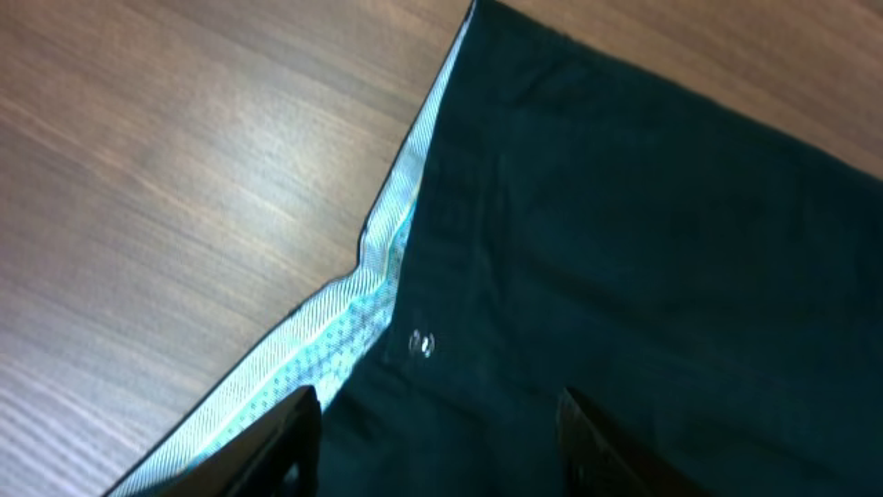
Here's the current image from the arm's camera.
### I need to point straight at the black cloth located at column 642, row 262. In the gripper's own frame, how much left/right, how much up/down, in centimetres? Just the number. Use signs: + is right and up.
+13.4, -6.8

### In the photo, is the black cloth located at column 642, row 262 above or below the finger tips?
above

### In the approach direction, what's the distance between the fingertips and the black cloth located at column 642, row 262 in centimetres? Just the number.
19.6

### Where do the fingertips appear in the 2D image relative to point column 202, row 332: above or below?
below

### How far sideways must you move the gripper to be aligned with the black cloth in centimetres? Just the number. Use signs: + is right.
+13.4

